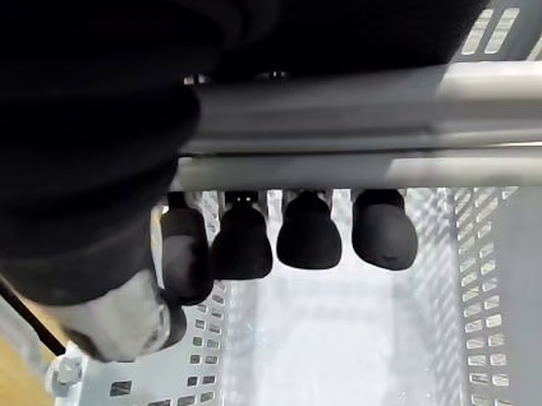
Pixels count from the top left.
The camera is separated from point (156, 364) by 237mm.
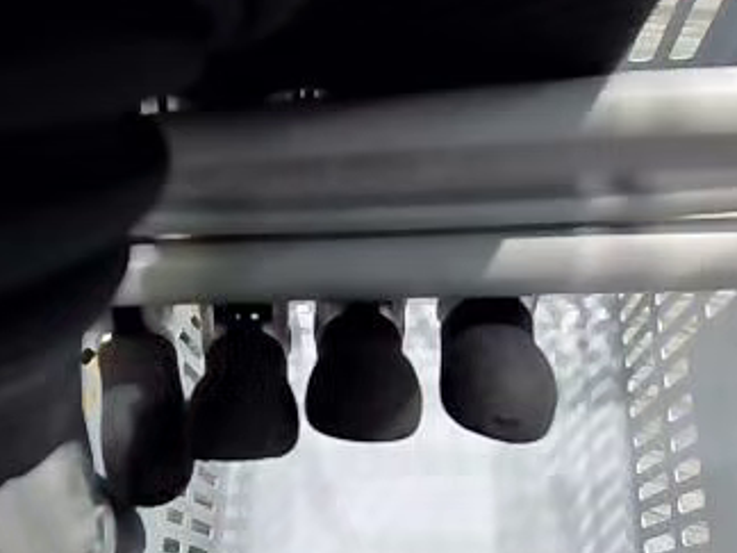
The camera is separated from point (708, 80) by 82mm.
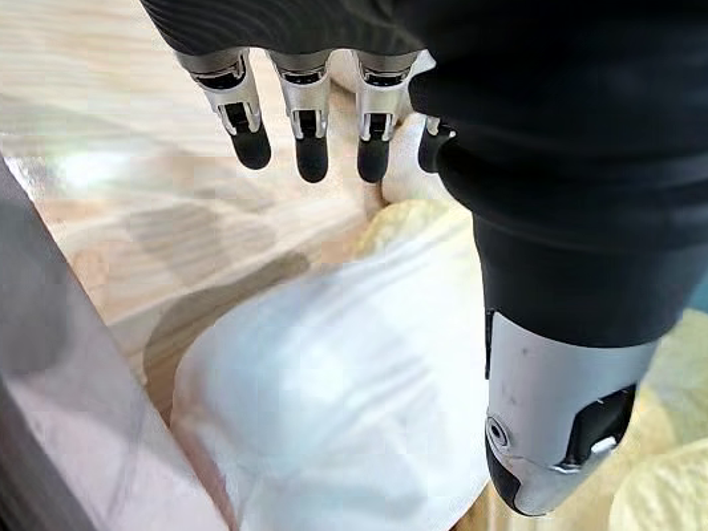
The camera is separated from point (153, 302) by 192mm.
